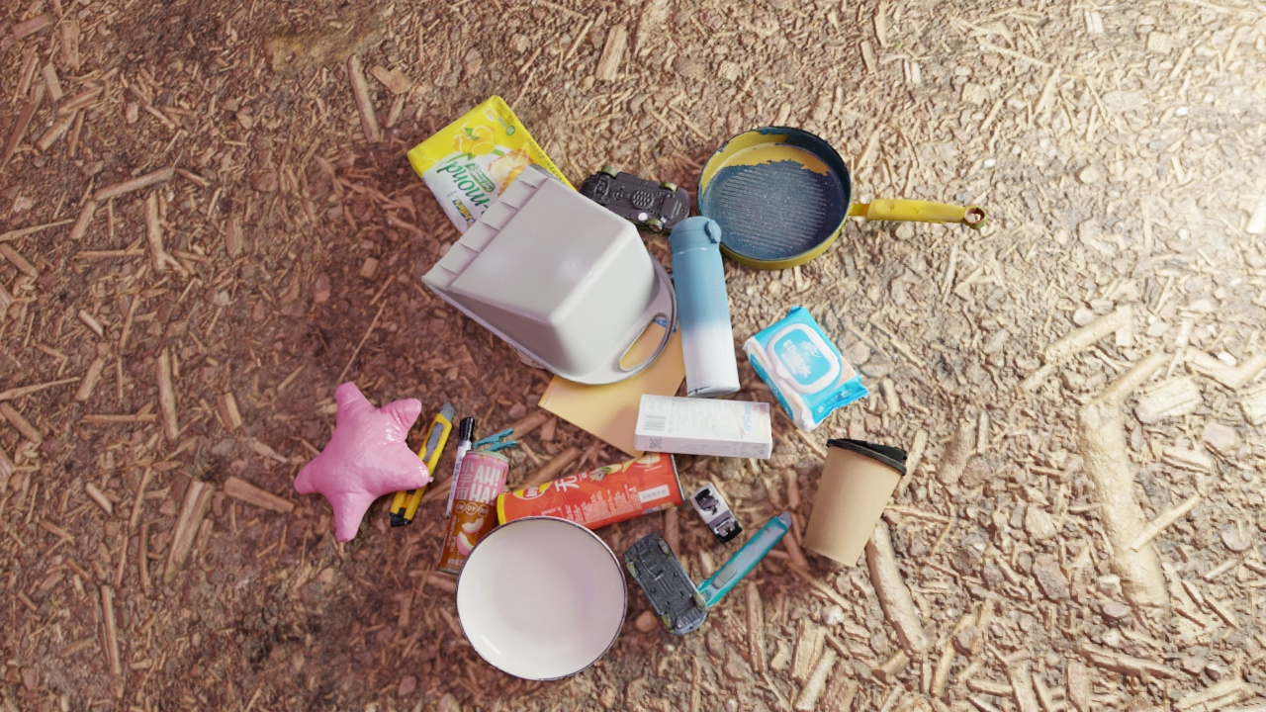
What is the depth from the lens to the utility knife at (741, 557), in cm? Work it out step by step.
Opposite edges: (702, 598), (790, 518)
Real size across the line of sight ~ 13.7 cm
Size in pixels = sqrt((790 - 702)**2 + (598 - 518)**2) = 119 px
Focal length ~ 910 px
Depth = focal length * real size / size in pixels = 910 * 13.7 / 119 = 104.8 cm
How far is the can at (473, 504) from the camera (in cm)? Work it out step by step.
Opposite edges: (486, 450), (456, 574)
Real size across the line of sight ~ 15.4 cm
Size in pixels = sqrt((486 - 456)**2 + (574 - 450)**2) = 128 px
Depth = focal length * real size / size in pixels = 910 * 15.4 / 128 = 109.5 cm
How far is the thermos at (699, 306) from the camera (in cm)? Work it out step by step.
Opposite edges: (691, 216), (714, 397)
Real size across the line of sight ~ 22.4 cm
Size in pixels = sqrt((714 - 691)**2 + (397 - 216)**2) = 182 px
Depth = focal length * real size / size in pixels = 910 * 22.4 / 182 = 112.0 cm
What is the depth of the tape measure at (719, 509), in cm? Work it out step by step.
Opposite edges: (697, 489), (733, 538)
Real size across the line of sight ~ 7.0 cm
Size in pixels = sqrt((733 - 697)**2 + (538 - 489)**2) = 61 px
Depth = focal length * real size / size in pixels = 910 * 7.0 / 61 = 104.4 cm
